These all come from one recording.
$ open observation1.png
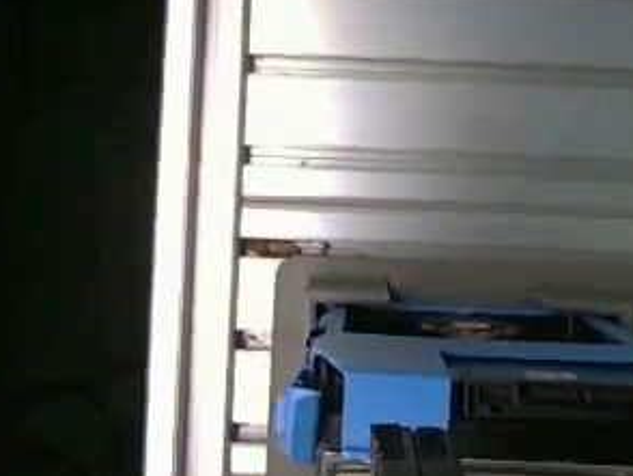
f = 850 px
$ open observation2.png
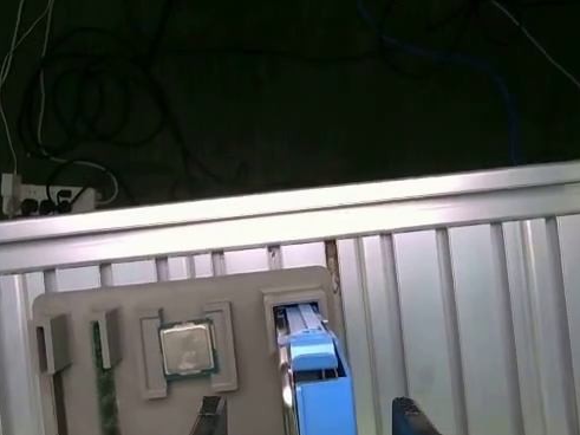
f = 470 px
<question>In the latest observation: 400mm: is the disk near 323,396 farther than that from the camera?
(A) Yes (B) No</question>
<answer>B</answer>
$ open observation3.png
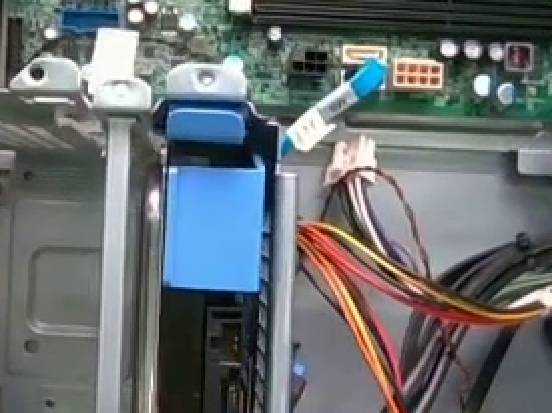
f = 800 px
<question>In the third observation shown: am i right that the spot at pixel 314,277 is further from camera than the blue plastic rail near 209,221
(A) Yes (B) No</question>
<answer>A</answer>
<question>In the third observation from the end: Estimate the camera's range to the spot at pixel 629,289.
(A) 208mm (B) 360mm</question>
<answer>B</answer>
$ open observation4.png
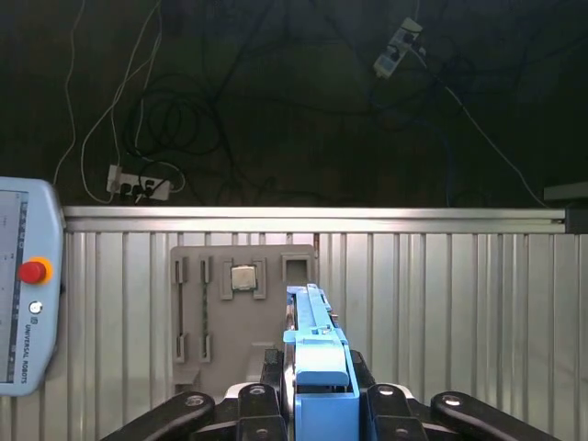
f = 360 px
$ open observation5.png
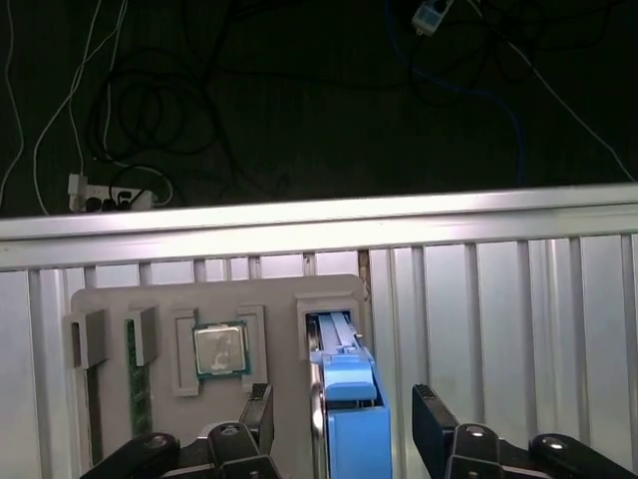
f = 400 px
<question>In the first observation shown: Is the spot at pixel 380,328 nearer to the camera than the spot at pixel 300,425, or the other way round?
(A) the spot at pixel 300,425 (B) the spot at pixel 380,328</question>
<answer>A</answer>
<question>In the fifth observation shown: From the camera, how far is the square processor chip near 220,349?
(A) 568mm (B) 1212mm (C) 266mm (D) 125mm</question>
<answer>C</answer>
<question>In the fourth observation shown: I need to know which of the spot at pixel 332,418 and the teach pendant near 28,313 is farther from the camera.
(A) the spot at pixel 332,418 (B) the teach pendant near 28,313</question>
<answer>B</answer>
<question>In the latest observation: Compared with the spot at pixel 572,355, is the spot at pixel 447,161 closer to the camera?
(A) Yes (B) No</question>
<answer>B</answer>
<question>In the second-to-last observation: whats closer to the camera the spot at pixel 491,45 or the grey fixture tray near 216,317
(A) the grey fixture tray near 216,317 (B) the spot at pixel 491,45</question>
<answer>A</answer>
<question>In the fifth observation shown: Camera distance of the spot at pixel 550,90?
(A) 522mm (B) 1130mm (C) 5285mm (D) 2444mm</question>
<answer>B</answer>
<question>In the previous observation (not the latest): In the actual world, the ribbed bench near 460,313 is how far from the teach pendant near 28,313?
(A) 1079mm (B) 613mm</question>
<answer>B</answer>
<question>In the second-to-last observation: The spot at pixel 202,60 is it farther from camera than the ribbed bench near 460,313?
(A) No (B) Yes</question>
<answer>B</answer>
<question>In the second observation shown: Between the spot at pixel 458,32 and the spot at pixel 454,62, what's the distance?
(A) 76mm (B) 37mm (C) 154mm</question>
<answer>A</answer>
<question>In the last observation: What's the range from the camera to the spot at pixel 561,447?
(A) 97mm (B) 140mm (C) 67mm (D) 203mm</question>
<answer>A</answer>
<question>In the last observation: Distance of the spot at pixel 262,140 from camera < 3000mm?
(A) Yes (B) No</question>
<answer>A</answer>
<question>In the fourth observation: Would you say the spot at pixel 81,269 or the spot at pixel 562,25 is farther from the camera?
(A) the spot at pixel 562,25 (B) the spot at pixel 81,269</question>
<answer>A</answer>
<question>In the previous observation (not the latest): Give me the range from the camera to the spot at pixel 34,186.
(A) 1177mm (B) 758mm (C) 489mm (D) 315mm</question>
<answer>C</answer>
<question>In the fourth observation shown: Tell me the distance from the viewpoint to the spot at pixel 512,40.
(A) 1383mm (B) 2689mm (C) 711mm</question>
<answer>A</answer>
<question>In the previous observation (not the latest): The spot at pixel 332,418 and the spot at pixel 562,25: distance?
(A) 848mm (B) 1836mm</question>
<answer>B</answer>
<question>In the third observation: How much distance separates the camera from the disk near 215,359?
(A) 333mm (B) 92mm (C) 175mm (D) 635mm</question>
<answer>C</answer>
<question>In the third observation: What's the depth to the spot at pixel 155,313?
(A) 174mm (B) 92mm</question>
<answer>A</answer>
